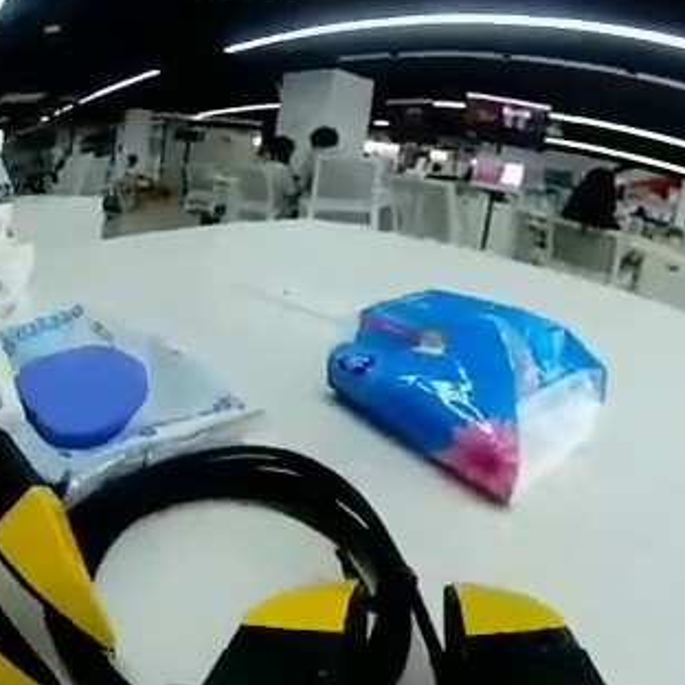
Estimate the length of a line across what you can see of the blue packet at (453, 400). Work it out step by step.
Physical size: about 9.1 cm
Endpoints: (420, 456), (512, 306)
Size in pixels = sqrt((512 - 420)^2 + (456 - 306)^2) = 176 px
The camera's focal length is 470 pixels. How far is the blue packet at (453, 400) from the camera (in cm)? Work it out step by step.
Depth = focal length * physical size / size in pixels = 470 * 9.1 / 176 = 24.3 cm
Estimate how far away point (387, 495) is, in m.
0.208
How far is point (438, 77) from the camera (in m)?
4.349
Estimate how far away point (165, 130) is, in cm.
433.7
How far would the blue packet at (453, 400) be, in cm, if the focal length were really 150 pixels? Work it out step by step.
Depth = focal length * physical size / size in pixels = 150 * 9.1 / 176 = 7.8 cm
